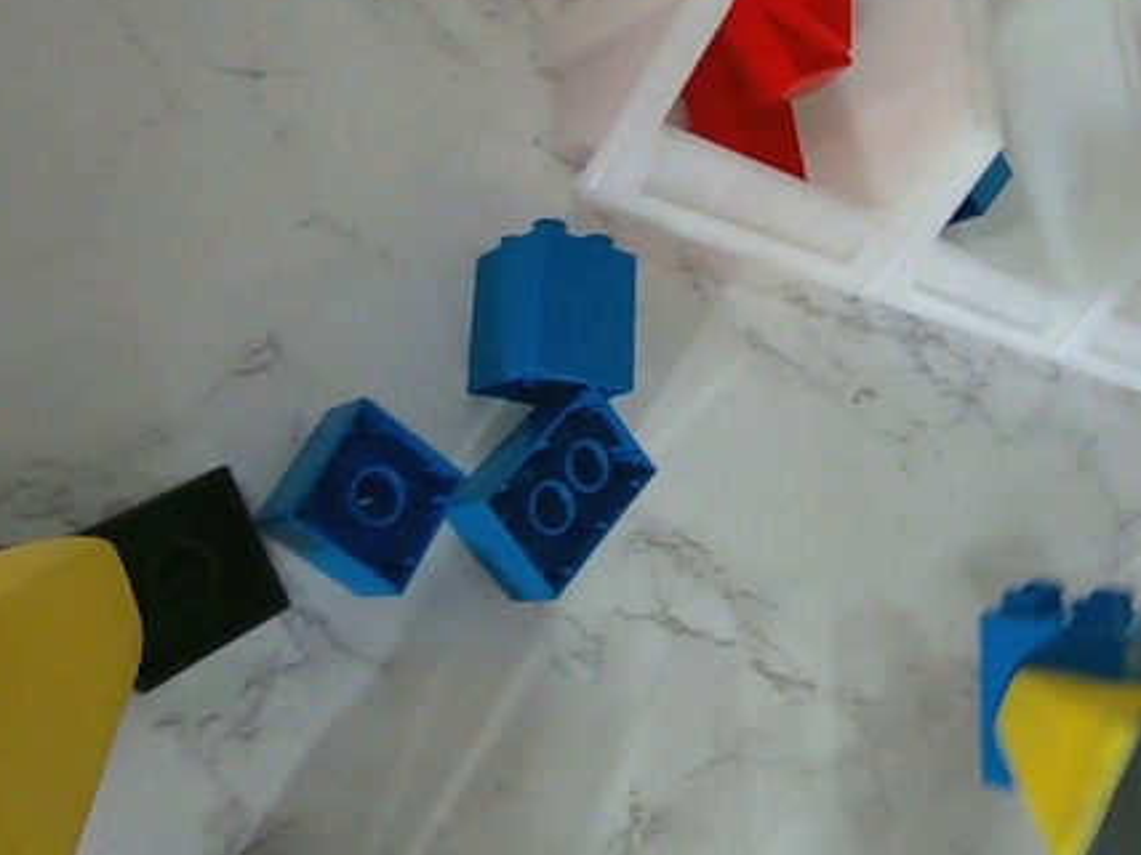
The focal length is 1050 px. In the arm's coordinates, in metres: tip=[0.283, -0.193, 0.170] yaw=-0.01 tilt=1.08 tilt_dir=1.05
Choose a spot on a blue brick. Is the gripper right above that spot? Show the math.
Blue brick: at (563, 478)
Going straight down, the gripper lands at: (151, 627)
Offset right in the picture ~ 0.093 m
Offset up in the picture ~ 0.040 m
Picture right, in the arm's axes = (cos(yaw), sin(yaw)) = (cos(-0.01), sin(-0.01)) = (1.000, -0.010)
Picture up, in the arm's axes = (-sin(yaw), cos(yaw)) = (0.010, 1.000)
Move = offset right * picture right + offset up * picture up = 0.093 * (1.000, -0.010) + 0.040 * (0.010, 1.000) = (0.093, 0.039) m
Target = tip + move = (0.283, -0.193) + (0.093, 0.039) = (0.376, -0.154) m
Length of the move = sqrt(0.093**2 + 0.039**2) = 0.101 m
Lined up (within 0.02 m)? 0.101 >= 0.02, so no
